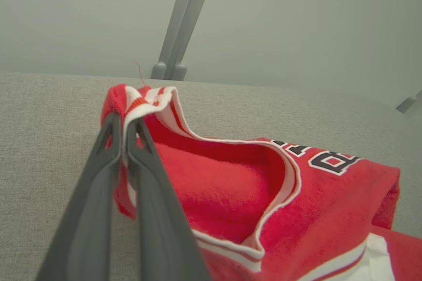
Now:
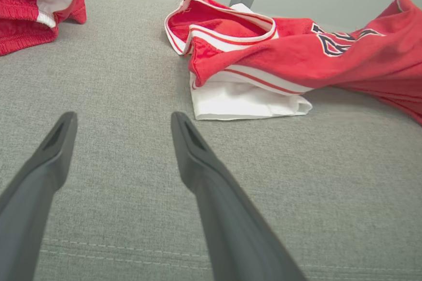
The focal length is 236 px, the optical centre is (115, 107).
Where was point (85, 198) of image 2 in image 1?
out of view
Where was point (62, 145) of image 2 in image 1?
moved
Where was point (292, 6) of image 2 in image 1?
[229, 48]
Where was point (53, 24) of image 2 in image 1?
out of view
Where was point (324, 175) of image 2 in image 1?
out of view
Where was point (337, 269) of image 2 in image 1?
out of view
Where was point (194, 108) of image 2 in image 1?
out of view
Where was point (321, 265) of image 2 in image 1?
out of view
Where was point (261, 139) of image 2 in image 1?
out of view
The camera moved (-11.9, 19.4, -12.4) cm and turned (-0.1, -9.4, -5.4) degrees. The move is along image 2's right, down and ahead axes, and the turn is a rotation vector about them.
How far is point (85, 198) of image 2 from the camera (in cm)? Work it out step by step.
In image 1: out of view, so can't triangulate
Depth by eye ~ 17.5 cm
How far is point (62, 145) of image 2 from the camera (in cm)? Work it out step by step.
In image 1: it moved, so can't triangulate
Depth by eye ~ 8.4 cm
